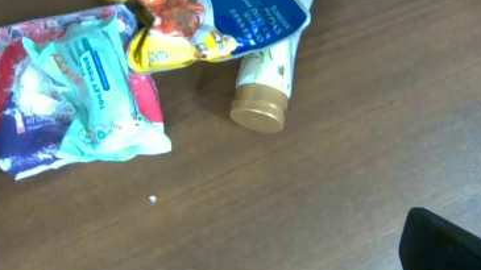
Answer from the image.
Question: Estimate the distance between the camera and the crinkled plastic packet at (220, 9). Answer in cm.
Answer: 39.5

Question: The crinkled plastic packet at (220, 9) sideways from the fingers: how far? Answer in cm. Positive means left.
Answer: -2.5

